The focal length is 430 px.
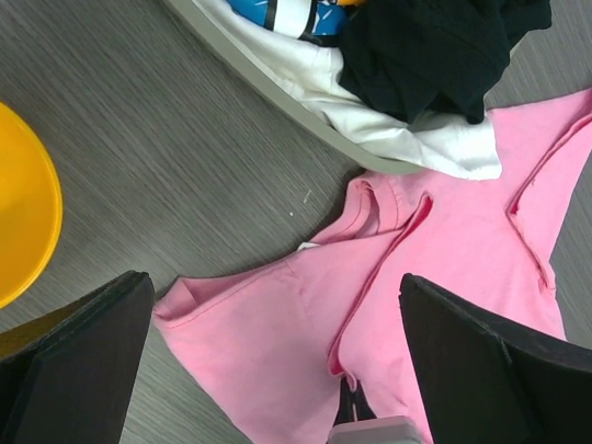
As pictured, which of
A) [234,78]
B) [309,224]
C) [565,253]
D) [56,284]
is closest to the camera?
[56,284]

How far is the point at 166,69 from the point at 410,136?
15.7cm

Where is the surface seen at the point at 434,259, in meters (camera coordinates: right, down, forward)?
(0.122, 0.033, 0.381)

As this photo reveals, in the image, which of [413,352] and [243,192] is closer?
[413,352]

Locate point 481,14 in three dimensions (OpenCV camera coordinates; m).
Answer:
(0.095, -0.107, 0.223)

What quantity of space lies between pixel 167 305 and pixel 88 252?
0.192ft

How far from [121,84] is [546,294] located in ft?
1.448

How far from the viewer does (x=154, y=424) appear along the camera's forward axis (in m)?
0.295

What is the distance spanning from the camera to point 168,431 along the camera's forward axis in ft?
0.985

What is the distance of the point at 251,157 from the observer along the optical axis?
0.296 m

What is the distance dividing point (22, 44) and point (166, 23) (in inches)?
3.13

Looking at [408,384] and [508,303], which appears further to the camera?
[508,303]

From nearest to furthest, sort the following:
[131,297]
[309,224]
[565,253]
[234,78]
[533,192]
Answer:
[131,297] < [234,78] < [309,224] < [533,192] < [565,253]

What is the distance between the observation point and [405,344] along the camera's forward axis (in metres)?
0.377

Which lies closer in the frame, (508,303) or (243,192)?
(243,192)

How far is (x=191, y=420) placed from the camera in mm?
307

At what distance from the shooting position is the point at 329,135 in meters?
0.251

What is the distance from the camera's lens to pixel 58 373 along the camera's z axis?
0.084 m

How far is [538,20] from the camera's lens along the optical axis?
0.286m

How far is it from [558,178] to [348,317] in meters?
0.263

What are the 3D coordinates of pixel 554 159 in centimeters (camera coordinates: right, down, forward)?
(25.1, -6.1, 42.2)

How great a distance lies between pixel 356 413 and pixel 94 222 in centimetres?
21.5

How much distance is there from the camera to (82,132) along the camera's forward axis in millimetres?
248
